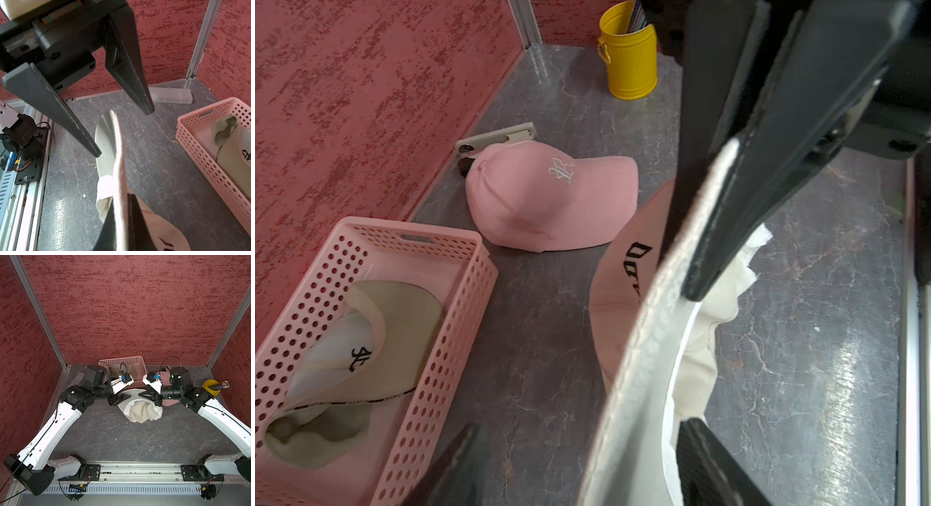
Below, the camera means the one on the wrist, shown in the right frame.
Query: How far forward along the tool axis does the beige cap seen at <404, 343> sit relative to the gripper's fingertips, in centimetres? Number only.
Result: 28.2
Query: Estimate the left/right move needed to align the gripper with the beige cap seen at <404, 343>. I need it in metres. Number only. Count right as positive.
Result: -0.239
